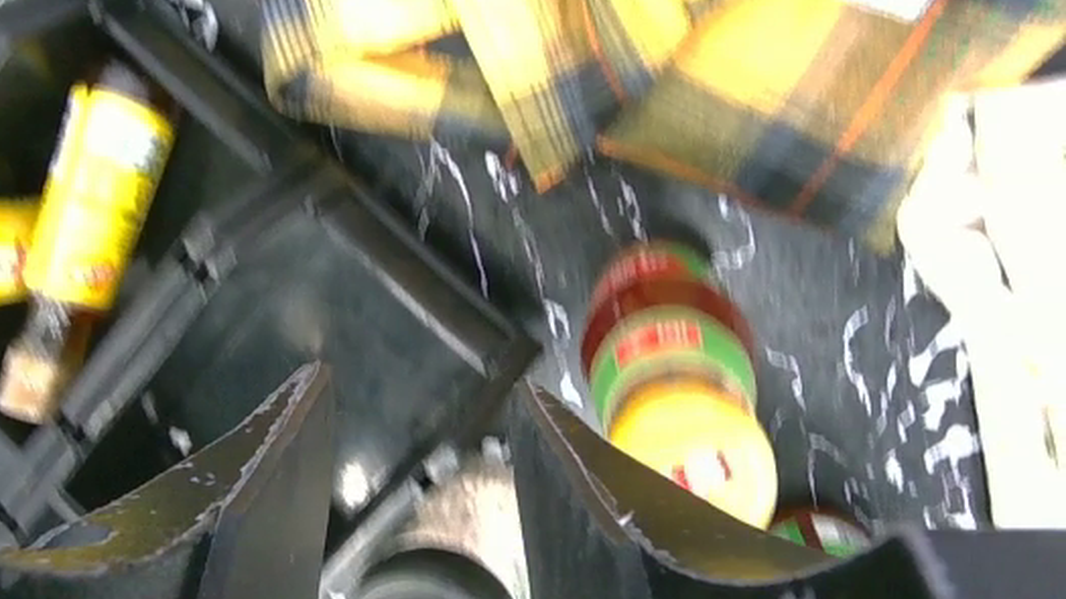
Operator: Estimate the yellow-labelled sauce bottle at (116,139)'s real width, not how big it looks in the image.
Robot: 3.9 cm
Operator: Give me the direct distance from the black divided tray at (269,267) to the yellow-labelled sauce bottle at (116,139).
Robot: 8.7 cm
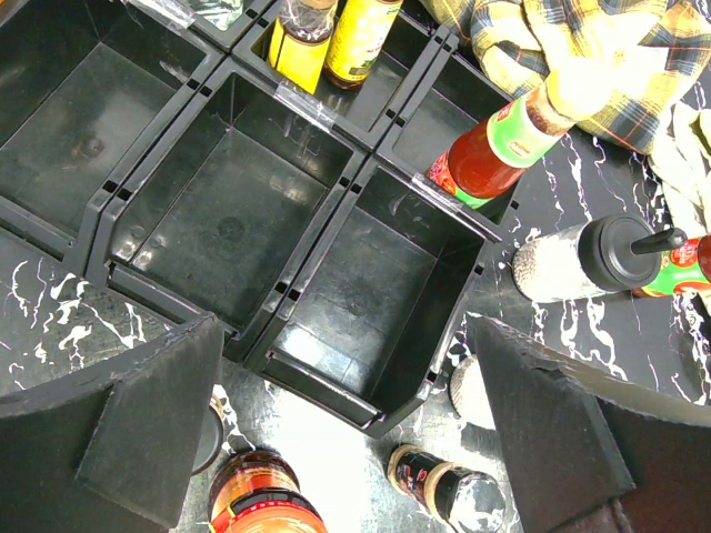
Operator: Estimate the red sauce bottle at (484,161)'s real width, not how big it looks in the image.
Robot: 3.8 cm
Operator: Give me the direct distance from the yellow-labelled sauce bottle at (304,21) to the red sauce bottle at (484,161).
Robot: 14.8 cm
